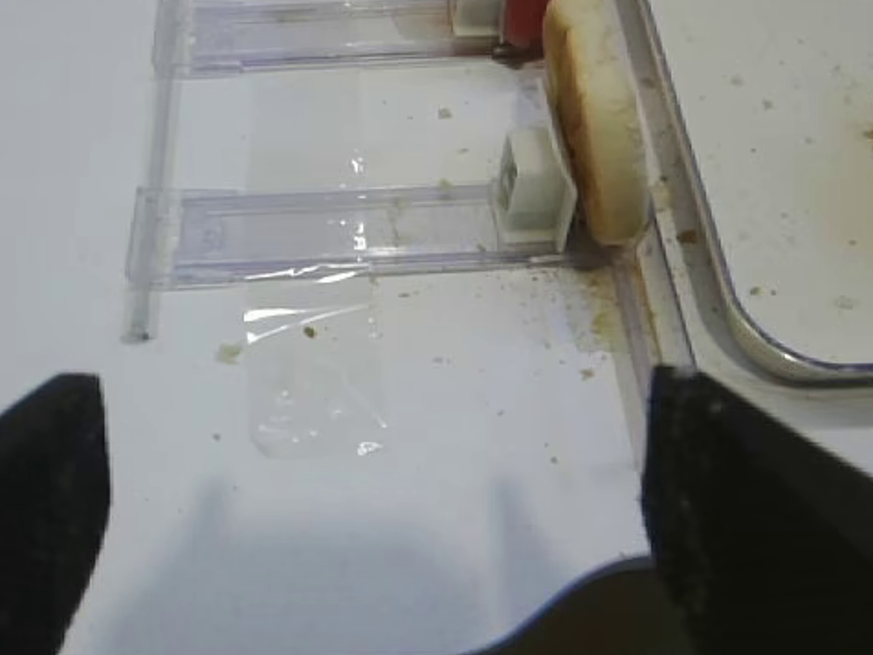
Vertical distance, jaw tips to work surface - 0.158 meters
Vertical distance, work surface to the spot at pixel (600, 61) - 0.087 meters
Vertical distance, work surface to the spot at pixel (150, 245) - 0.000 meters
